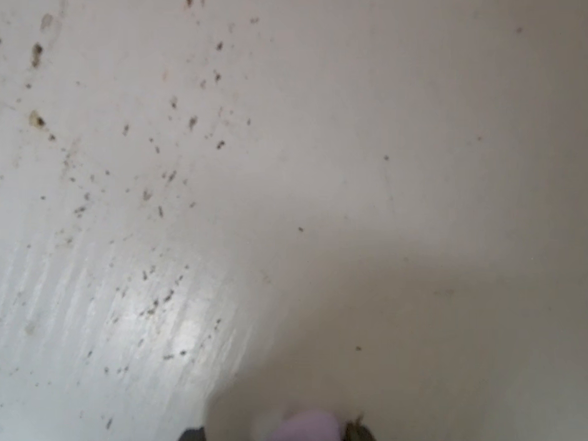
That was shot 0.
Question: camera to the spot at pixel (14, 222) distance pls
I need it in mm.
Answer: 96 millimeters or so.

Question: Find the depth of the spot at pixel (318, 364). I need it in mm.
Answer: It's 97 millimeters away.

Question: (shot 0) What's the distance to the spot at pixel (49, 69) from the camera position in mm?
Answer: Depth: 91 millimeters.

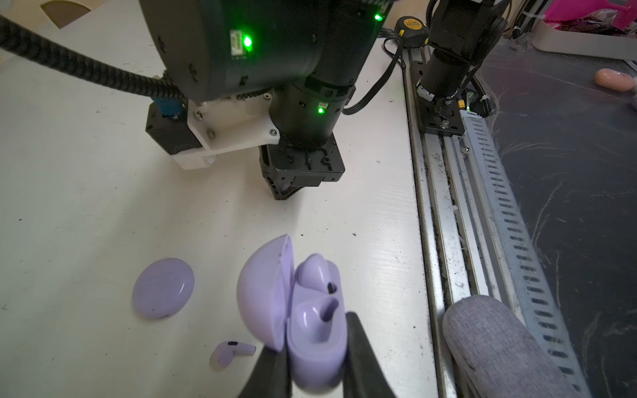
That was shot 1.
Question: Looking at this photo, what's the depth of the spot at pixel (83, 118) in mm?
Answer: Roughly 329 millimeters.

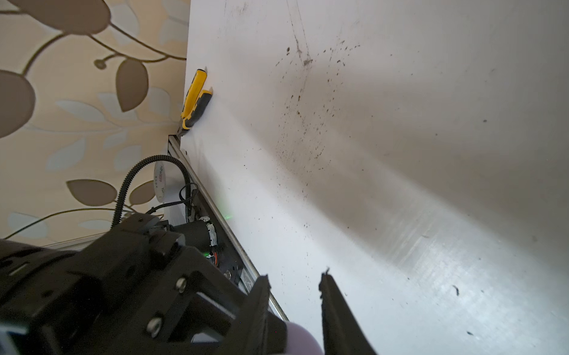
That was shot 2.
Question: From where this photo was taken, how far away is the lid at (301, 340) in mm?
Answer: That's 112 millimeters.

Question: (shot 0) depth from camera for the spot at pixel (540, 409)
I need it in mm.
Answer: About 95 millimeters.

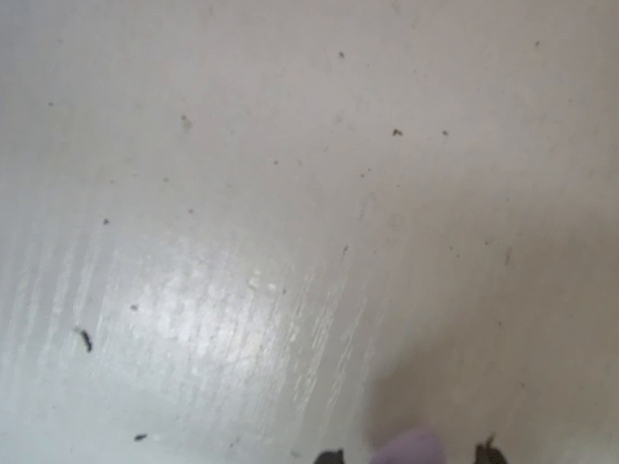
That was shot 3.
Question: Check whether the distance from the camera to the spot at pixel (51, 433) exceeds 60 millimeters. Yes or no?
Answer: Yes.

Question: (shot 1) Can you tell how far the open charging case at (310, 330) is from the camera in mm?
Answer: The depth is 76 millimeters.

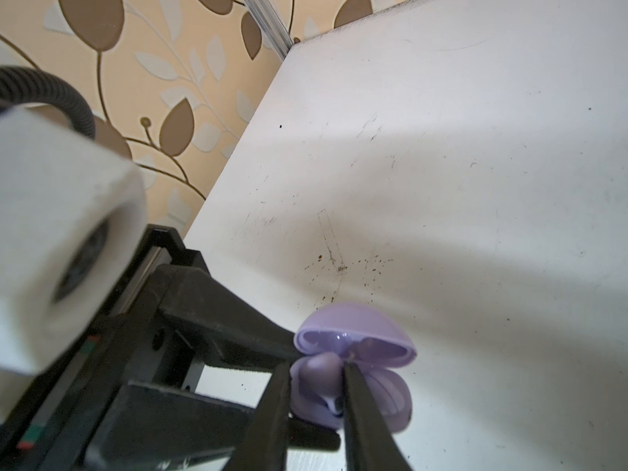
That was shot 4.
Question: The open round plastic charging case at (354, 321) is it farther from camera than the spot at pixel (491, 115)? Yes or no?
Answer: No.

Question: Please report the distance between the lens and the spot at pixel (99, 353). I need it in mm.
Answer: Approximately 91 millimeters.

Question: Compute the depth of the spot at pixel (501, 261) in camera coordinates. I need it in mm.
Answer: It's 208 millimeters away.

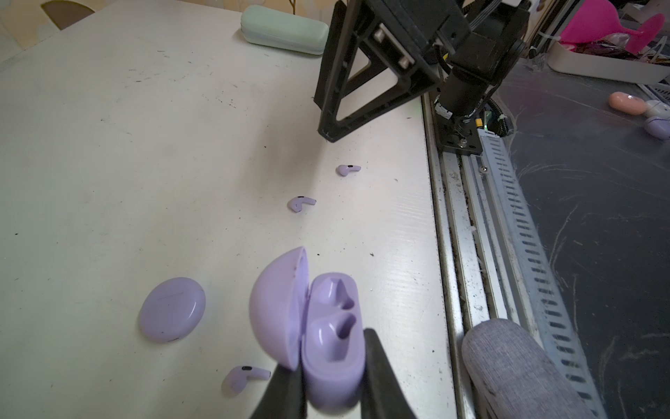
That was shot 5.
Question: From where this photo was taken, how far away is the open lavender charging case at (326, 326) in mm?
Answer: Roughly 80 millimeters from the viewpoint.

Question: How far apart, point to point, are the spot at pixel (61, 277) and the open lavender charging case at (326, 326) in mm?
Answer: Just about 294 millimeters.

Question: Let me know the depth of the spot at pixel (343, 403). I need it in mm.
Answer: It's roughly 70 millimeters from the lens.

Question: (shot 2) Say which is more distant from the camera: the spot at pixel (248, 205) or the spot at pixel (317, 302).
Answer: The spot at pixel (248, 205) is the more distant one.

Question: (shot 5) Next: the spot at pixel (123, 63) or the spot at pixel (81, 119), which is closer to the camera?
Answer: It looks like the spot at pixel (81, 119) is nearer.

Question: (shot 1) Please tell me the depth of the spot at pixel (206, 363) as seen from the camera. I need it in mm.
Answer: 189 millimeters, roughly.

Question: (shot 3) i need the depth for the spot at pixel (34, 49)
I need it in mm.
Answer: I'd estimate 103 millimeters.

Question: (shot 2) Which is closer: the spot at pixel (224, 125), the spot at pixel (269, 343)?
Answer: The spot at pixel (269, 343) is in front.

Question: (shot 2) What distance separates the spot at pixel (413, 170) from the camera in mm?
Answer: It's 136 millimeters away.

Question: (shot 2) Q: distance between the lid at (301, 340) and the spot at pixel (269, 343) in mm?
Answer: My estimate is 18 millimeters.

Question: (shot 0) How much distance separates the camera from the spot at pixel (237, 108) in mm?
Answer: 90 millimeters from the camera.

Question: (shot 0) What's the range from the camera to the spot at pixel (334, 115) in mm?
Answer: I'd say 89 millimeters.

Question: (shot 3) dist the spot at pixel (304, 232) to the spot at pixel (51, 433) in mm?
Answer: Approximately 70 millimeters.

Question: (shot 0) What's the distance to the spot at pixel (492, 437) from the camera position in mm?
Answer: Roughly 97 millimeters.

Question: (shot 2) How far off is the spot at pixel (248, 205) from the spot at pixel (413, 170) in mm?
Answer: Estimated: 222 millimeters.

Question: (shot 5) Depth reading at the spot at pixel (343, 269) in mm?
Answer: Roughly 253 millimeters.

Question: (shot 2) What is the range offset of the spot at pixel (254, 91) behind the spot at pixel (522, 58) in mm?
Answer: Looks like 167 millimeters.

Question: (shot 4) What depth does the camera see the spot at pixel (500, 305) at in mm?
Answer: I'd say 197 millimeters.

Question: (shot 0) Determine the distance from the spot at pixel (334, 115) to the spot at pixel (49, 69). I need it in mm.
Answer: ~64 millimeters

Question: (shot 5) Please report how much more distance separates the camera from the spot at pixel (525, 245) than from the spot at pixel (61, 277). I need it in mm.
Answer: Depth difference is 68 millimeters.

